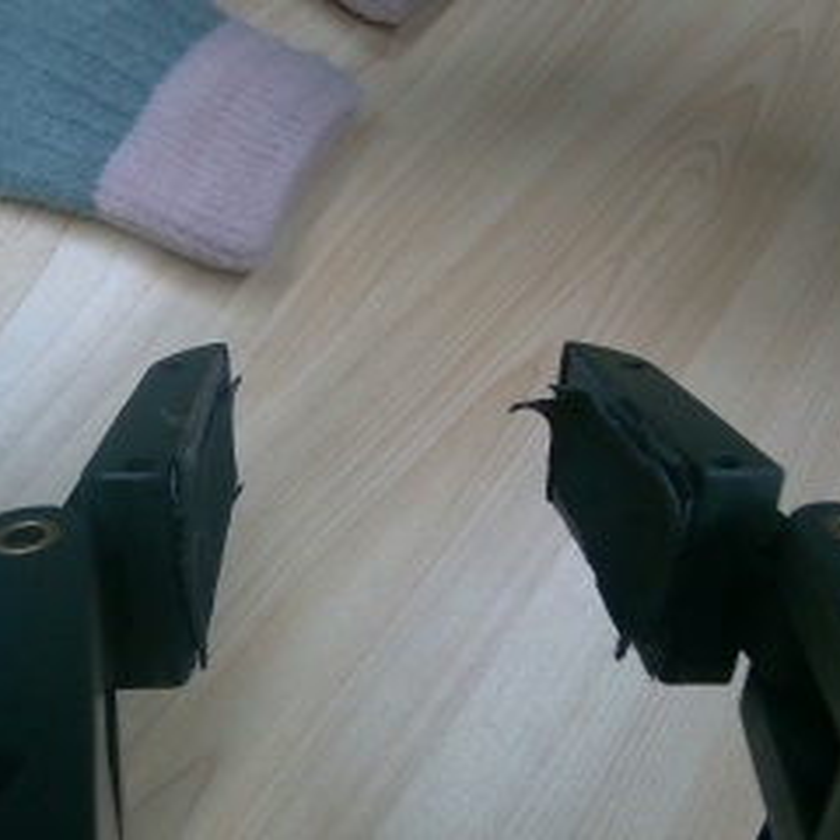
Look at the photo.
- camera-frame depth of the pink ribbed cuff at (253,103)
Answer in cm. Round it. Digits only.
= 23
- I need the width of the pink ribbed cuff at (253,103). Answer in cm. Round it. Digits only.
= 5
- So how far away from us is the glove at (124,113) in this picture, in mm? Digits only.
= 224
